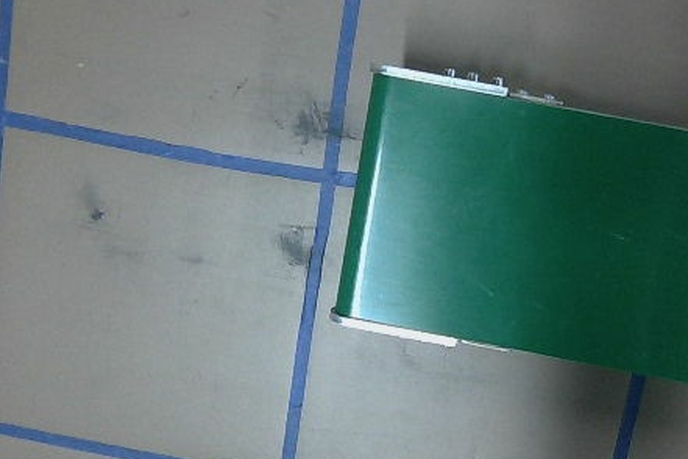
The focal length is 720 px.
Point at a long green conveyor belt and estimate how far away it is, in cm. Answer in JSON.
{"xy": [631, 245], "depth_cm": 42.4}
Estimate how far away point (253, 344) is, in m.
0.53
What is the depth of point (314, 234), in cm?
51.1
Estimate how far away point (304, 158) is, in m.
0.50
